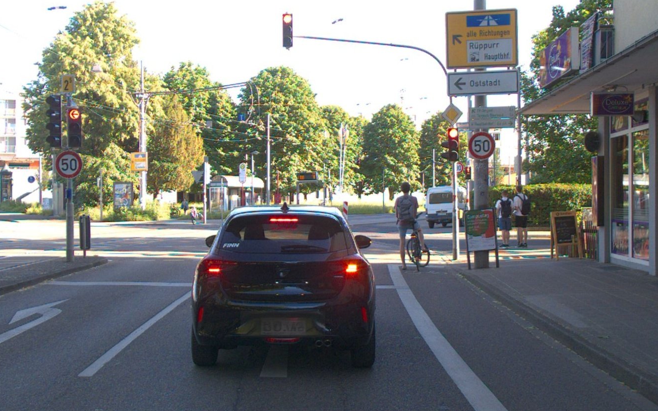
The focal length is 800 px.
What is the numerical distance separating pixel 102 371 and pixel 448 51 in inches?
492

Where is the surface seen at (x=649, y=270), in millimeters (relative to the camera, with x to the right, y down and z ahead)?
(5739, 1117, 14460)

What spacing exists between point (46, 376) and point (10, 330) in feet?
7.88

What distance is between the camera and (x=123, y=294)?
494 inches

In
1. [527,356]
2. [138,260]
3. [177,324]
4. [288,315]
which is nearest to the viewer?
[288,315]

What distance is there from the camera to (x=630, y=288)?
39.4ft

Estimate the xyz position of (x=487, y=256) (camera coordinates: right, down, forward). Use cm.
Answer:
(421, 129, 2145)

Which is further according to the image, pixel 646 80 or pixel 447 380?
pixel 646 80

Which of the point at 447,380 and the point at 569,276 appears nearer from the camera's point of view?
the point at 447,380

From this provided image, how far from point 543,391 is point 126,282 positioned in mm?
9323

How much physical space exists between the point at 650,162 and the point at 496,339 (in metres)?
6.72

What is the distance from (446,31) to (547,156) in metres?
26.0

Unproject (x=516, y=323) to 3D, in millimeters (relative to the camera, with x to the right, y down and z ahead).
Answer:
(2332, 1397, 10005)

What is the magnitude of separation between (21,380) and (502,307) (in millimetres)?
6998

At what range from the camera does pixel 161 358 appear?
7.72 m

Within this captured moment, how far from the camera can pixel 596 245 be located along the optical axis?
730 inches

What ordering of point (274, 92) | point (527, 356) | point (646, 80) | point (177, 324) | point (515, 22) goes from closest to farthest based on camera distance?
point (527, 356) < point (177, 324) < point (646, 80) < point (515, 22) < point (274, 92)

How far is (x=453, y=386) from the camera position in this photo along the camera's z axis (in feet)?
22.3

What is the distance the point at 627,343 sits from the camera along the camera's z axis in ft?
26.0

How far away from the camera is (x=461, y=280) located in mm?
15337

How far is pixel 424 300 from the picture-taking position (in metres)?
12.2

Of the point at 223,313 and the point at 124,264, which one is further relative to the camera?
the point at 124,264

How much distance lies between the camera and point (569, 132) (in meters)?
40.6
